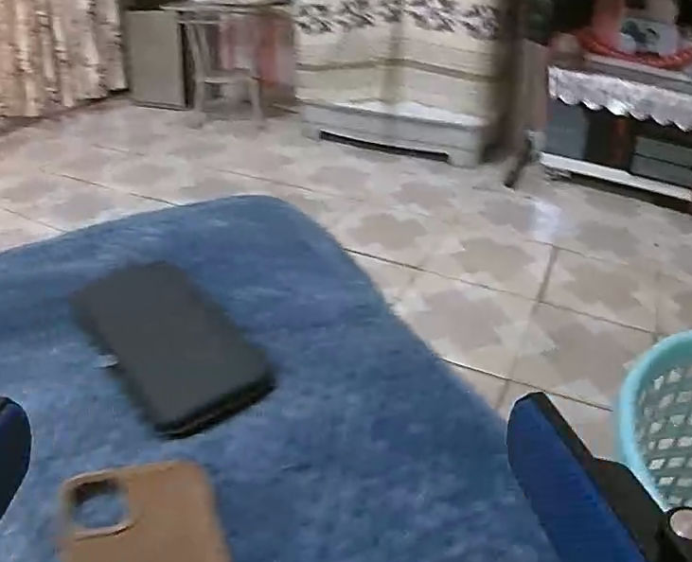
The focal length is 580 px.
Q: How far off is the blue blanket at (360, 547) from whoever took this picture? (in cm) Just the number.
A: 25
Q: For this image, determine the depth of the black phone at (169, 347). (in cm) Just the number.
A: 34
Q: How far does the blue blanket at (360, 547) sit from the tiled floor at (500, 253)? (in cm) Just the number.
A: 135
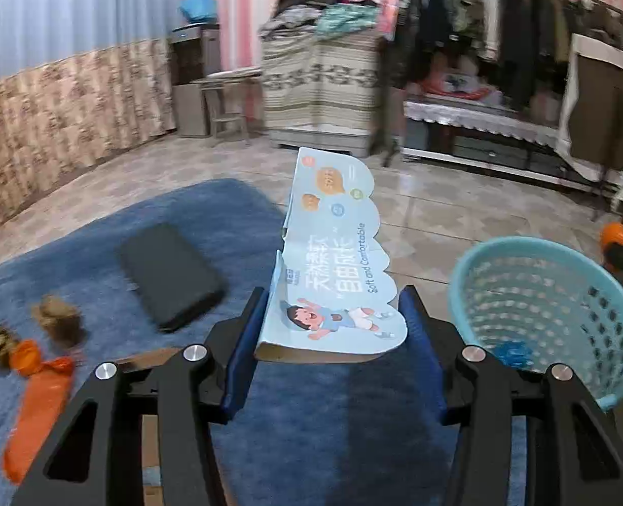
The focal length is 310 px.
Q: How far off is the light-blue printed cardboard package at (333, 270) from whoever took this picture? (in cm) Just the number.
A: 13
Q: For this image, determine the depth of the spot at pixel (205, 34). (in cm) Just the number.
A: 203
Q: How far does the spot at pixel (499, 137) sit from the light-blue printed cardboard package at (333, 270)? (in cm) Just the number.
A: 197
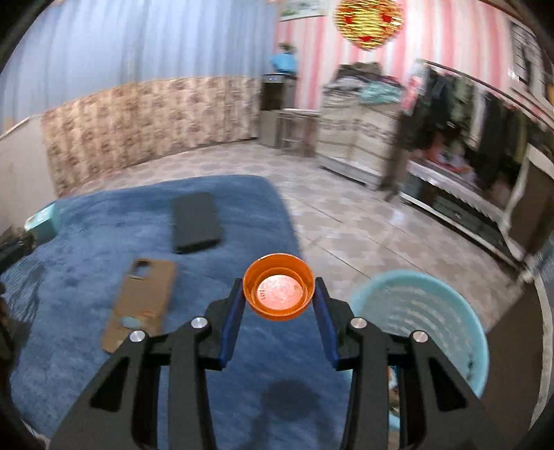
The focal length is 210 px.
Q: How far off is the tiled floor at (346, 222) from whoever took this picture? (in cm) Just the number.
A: 135
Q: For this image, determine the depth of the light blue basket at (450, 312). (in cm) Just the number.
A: 26
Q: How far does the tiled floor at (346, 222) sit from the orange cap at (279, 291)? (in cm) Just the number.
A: 131
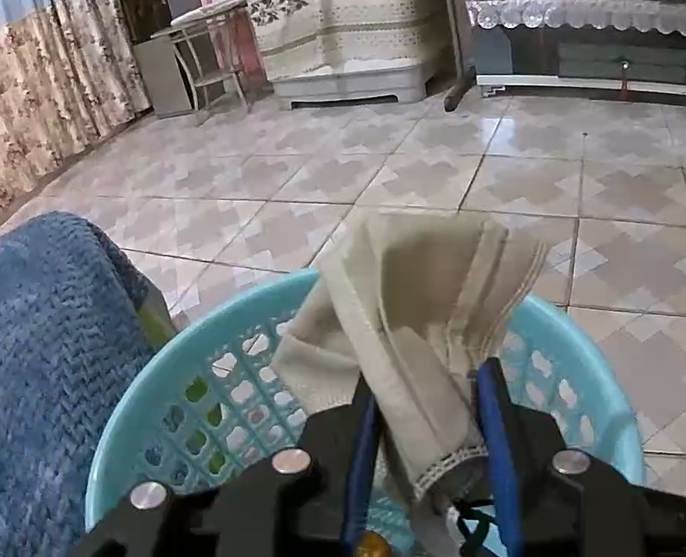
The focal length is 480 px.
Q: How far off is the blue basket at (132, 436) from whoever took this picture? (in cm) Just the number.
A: 23
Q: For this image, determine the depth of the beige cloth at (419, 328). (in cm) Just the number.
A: 12
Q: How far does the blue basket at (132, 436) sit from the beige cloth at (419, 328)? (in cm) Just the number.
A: 19
